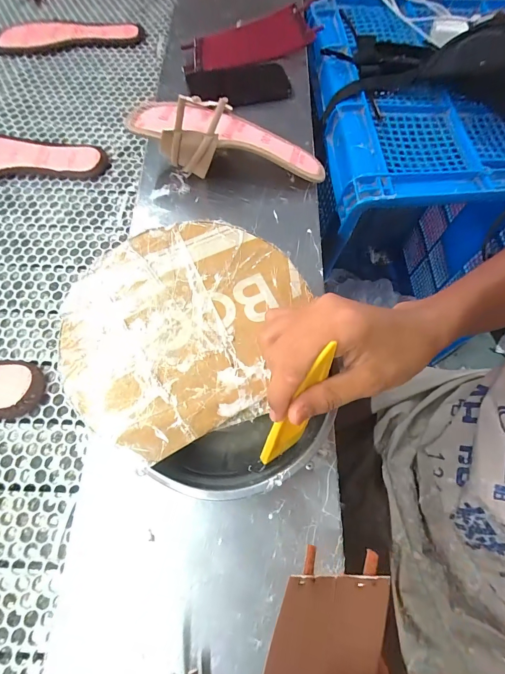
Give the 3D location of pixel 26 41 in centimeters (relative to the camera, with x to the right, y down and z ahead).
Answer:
(-38.9, -50.6, 59.2)

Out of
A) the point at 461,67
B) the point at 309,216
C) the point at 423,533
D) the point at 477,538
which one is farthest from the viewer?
the point at 461,67

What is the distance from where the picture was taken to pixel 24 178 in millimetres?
485

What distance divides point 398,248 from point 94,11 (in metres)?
1.106

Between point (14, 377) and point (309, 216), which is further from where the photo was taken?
point (309, 216)

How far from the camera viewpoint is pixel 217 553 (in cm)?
28.5

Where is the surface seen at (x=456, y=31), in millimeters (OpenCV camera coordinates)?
(356, -531, 601)

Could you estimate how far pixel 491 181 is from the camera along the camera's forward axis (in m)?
0.488

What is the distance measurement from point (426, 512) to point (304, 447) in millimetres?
218

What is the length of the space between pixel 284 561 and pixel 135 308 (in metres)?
0.260

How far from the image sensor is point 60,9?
2.123 feet

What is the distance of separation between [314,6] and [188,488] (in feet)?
2.637

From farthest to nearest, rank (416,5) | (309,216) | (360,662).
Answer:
(416,5)
(309,216)
(360,662)

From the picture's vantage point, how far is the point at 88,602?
0.934 ft

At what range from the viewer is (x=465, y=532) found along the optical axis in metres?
0.316

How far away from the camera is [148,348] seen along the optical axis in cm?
28.8

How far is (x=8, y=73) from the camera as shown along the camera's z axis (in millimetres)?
568

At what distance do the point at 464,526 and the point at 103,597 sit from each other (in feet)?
1.122

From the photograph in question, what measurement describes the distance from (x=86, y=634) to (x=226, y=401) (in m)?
0.234

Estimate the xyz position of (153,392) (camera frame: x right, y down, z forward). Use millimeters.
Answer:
(-82, 46, 272)

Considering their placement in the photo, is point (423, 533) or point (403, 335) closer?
point (403, 335)

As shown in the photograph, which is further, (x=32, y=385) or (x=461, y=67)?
(x=461, y=67)

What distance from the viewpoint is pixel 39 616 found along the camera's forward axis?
28.6cm
